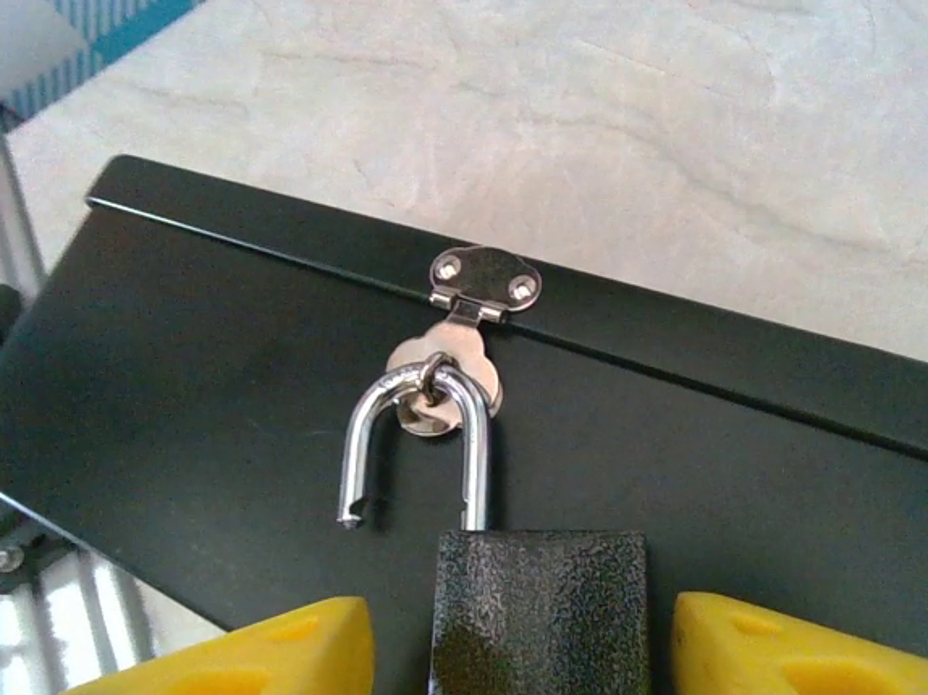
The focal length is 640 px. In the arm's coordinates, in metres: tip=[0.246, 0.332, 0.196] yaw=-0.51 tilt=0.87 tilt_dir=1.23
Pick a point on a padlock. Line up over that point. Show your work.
Padlock: pixel (542, 637)
Going straight down, the gripper lands at: (520, 629)
Error right in the picture ≈ 0.005 m
Error up in the picture ≈ -0.002 m
Picture right, in the arm's axes = (cos(yaw), sin(yaw)) = (cos(-0.51), sin(-0.51)) = (0.873, -0.488)
Picture up, in the arm's axes = (-sin(yaw), cos(yaw)) = (0.488, 0.873)
Move = error right · picture right + error up · picture up = 0.005 · (0.873, -0.488) + (-0.002) · (0.488, 0.873) = (0.003, -0.004) m
Target = tip + move = (0.246, 0.332) + (0.003, -0.004) = (0.249, 0.328) m
Length of the move = √(0.003² + (-0.004)²) = 0.005 m
Lined up to begin with (within 0.02 m)? 0.005 < 0.02, so yes
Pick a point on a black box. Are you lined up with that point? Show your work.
Black box: pixel (778, 469)
Going straight down, the gripper lands at: (520, 629)
Error right in the picture ≈ 0.041 m
Error up in the picture ≈ 0.024 m
Picture right, in the arm's axes = (cos(yaw), sin(yaw)) = (cos(-0.51), sin(-0.51)) = (0.873, -0.488)
Picture up, in the arm's axes = (-sin(yaw), cos(yaw)) = (0.488, 0.873)
Move = error right · picture right + error up · picture up = 0.041 · (0.873, -0.488) + 0.024 · (0.488, 0.873) = (0.048, 0.001) m
Target = tip + move = (0.246, 0.332) + (0.048, 0.001) = (0.294, 0.333) m
Length of the move = √(0.048² + 0.001²) = 0.048 m
Lined up (within 0.02 m)? 0.048 ≥ 0.02, so no
